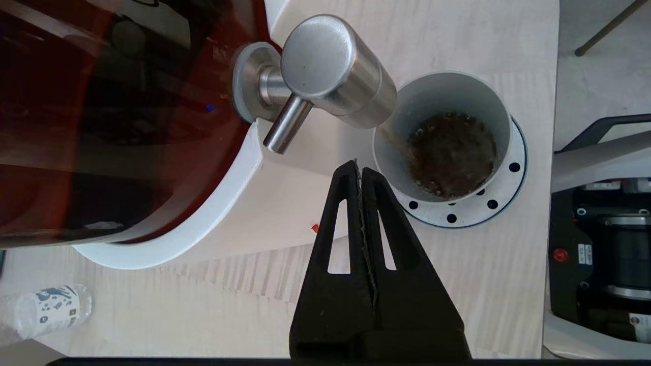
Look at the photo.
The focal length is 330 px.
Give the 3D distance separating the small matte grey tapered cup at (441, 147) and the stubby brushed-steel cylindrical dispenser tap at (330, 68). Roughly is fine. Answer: 175mm.
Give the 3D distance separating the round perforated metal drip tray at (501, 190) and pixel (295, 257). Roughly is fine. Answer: 240mm.
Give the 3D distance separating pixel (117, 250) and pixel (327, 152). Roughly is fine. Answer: 126mm.
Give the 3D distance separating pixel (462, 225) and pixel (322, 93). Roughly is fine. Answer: 226mm.
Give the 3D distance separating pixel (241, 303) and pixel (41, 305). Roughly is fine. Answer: 341mm.
